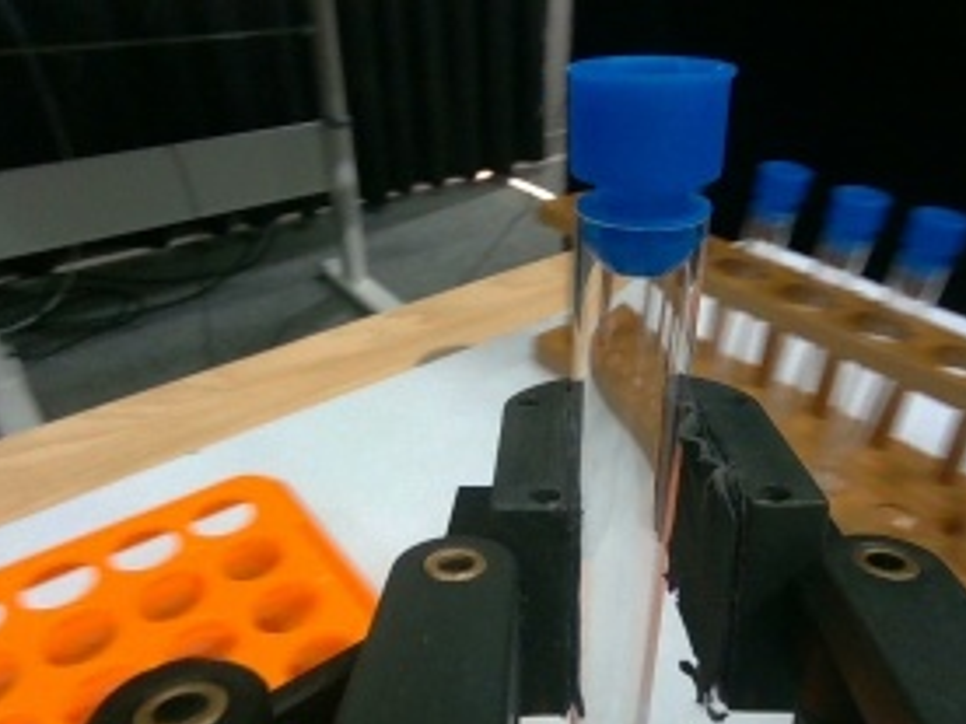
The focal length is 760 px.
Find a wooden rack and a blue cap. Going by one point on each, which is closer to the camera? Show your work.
Wooden rack: pixel (904, 494), depth ≈ 29.9 cm
Blue cap: pixel (936, 232), depth ≈ 24.0 cm
Comparison: 24.0 < 29.9
Closer: blue cap
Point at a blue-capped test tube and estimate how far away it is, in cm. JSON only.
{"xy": [649, 103], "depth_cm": 5.9}
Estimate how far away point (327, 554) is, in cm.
21.9
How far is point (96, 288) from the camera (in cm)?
180.8
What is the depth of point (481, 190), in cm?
248.5
